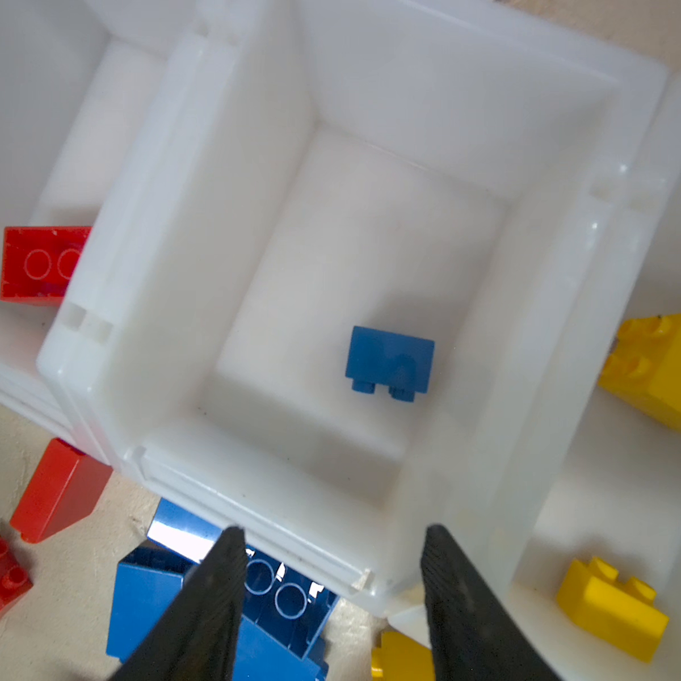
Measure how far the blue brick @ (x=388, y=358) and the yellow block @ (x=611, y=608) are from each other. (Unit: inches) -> 5.0 inches
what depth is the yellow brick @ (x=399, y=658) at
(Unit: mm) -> 160 millimeters
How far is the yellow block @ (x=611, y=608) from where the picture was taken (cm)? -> 15.0 centimeters
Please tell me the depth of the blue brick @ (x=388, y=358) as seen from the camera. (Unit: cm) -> 15.3 centimeters
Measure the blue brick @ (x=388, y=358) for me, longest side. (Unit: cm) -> 3.3 centimeters
